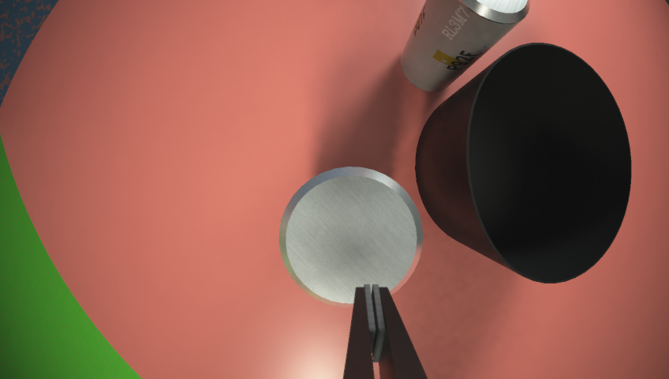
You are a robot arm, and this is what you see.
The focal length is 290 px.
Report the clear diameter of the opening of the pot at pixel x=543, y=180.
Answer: 14.7 centimeters
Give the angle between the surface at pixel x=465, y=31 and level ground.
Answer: 90°
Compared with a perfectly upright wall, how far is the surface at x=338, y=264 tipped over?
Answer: 90°
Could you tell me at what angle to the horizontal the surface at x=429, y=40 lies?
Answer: 90°
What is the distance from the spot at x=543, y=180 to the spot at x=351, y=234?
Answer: 23.2 centimeters
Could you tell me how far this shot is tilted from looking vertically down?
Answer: 2°
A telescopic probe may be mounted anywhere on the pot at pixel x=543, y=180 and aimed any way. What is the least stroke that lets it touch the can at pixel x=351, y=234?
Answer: 3.1 centimeters
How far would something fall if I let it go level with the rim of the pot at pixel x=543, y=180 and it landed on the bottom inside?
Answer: 10.6 centimeters
